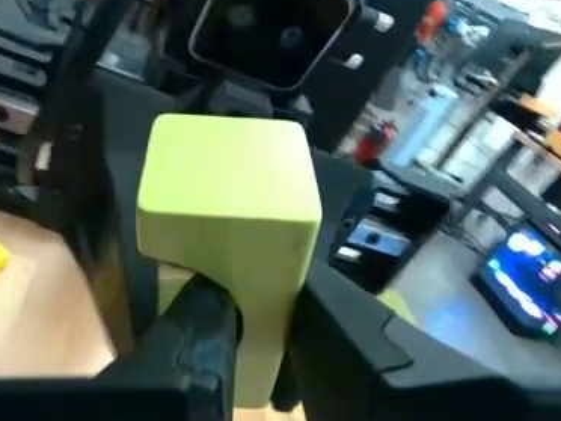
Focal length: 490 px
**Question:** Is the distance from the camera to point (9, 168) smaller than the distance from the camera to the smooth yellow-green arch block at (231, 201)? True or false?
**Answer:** False

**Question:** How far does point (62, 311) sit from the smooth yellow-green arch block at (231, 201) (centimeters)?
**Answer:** 41.2cm

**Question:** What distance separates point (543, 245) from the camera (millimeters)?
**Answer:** 3150mm

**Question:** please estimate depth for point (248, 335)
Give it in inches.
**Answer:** 3.8in

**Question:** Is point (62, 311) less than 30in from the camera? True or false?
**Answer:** True

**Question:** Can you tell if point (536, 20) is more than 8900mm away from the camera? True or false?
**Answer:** False

